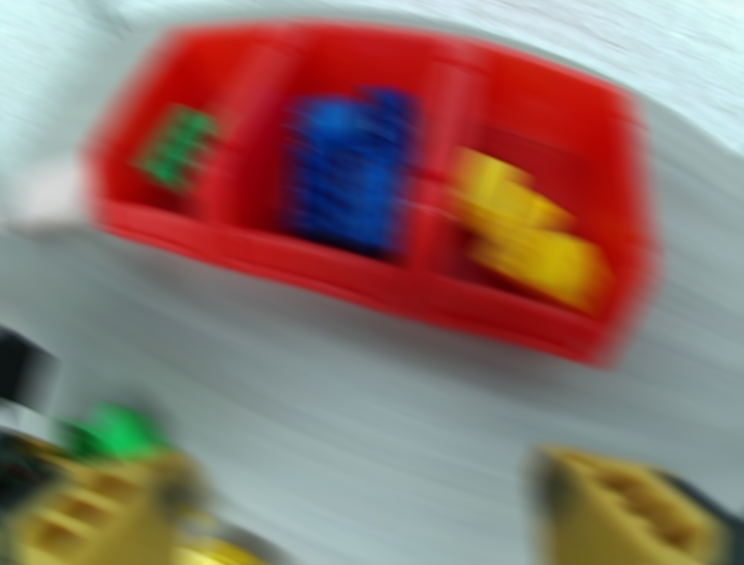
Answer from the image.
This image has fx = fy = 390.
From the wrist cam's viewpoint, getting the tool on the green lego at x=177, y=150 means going up.
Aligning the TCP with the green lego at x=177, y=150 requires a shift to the left.
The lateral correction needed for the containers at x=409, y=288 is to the right.
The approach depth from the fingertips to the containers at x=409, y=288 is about 11.9 cm.
